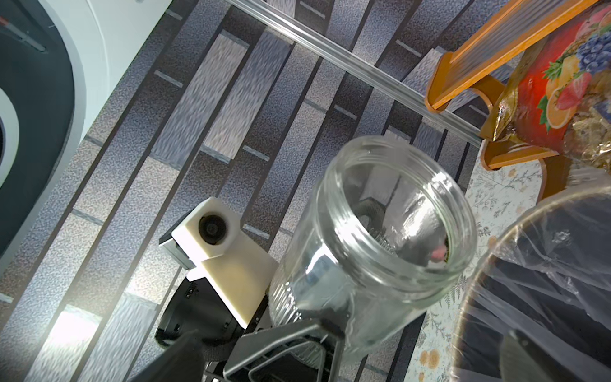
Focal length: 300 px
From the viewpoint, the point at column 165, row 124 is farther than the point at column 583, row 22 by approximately 46.9 cm.
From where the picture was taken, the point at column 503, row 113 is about 44.2 cm away.
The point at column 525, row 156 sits 40.9 cm from the camera.
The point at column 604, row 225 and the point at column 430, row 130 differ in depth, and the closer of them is the point at column 604, row 225.
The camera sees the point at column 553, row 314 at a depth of 25.9 cm.
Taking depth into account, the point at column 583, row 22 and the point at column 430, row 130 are 55.5 cm apart.
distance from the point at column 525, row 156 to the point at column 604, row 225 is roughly 25.3 cm
